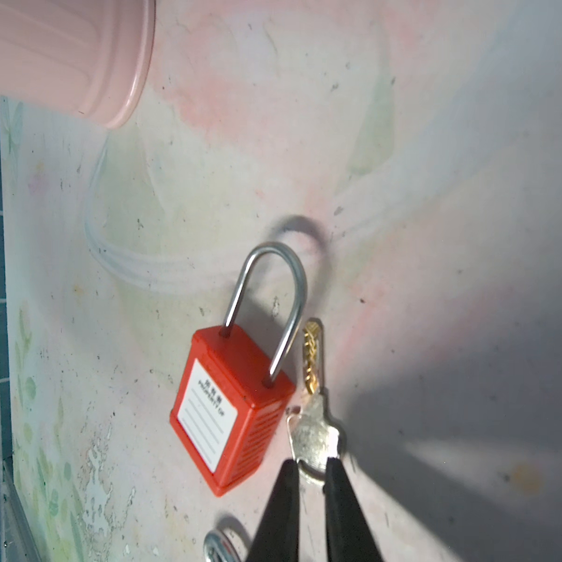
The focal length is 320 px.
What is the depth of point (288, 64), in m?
0.108
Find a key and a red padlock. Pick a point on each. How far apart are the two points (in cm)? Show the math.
Key: at (316, 438), depth ~ 11.1 cm
Red padlock: at (232, 401), depth ~ 10.6 cm
Difference in the image plane ~ 3.1 cm
Depth difference = 11.1 - 10.6 = 0.5 cm
Total distance = sqrt(difference in the image plane**2 + depth difference**2) = sqrt(3.1**2 + 0.5**2) = 3.1 cm
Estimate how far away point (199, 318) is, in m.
0.151
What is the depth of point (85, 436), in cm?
26.7
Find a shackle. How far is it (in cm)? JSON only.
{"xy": [278, 248], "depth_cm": 10.6}
